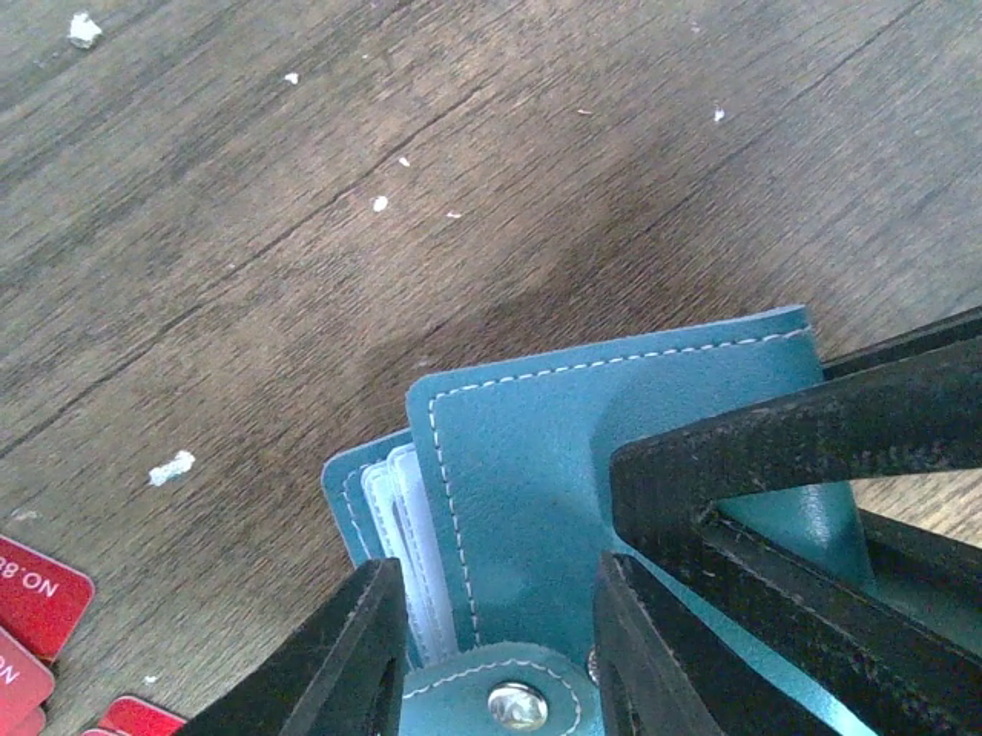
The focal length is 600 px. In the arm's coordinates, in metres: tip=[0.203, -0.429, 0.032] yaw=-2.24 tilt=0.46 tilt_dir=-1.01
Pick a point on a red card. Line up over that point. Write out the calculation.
Red card: at (46, 597)
Where the gripper would land: (499, 588)
Gap right in the picture ≈ -0.077 m
Gap up in the picture ≈ -0.004 m
Picture right, in the arm's axes = (cos(yaw), sin(yaw)) = (cos(-2.24), sin(-2.24)) = (-0.620, -0.784)
Picture up, in the arm's axes = (-sin(yaw), cos(yaw)) = (0.784, -0.620)
Move = gap right × picture right + gap up × picture up = -0.077 × (-0.620, -0.784) + (-0.004) × (0.784, -0.620) = (0.045, 0.063) m
Target = tip + move = (0.203, -0.429) + (0.045, 0.063) = (0.248, -0.366) m
Distance to move = √(0.045² + 0.063²) = 0.077 m
Lined up to begin with (within 0.02 m)? 0.077 ≥ 0.02, so no
